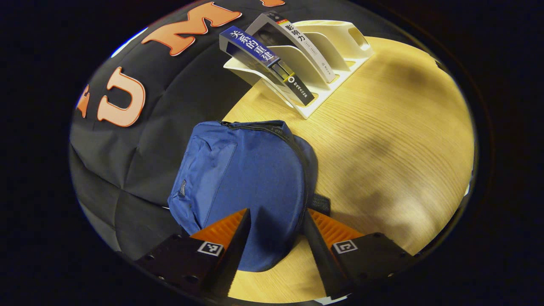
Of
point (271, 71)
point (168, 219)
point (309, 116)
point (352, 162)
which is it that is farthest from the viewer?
point (168, 219)

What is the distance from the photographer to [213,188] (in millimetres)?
249

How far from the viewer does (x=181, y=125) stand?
523 mm

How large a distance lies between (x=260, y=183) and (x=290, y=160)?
5.8cm

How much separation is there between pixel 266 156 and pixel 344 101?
0.185 meters

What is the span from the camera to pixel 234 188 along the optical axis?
22.1 centimetres

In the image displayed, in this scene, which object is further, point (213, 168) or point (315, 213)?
point (213, 168)

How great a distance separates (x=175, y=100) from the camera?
427mm

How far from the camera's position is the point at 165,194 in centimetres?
57.0

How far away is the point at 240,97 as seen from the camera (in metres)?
0.583

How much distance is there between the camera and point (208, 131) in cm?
33.4

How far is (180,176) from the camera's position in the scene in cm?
33.2

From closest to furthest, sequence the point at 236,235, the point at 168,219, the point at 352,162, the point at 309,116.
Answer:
the point at 236,235
the point at 352,162
the point at 309,116
the point at 168,219

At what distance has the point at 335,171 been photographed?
17.5 centimetres

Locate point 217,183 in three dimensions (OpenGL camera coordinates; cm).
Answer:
(-10.5, -6.2, -24.9)

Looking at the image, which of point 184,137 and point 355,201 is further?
point 184,137

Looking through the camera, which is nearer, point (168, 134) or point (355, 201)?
point (355, 201)

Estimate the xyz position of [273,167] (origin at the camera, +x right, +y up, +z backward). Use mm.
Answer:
(4, -20, -192)

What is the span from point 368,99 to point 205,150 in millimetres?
376

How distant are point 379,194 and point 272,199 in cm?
14.1

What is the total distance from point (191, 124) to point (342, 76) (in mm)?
632

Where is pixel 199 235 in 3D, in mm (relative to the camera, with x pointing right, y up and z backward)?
(-56, -71, -78)

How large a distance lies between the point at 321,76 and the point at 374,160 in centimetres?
19.2
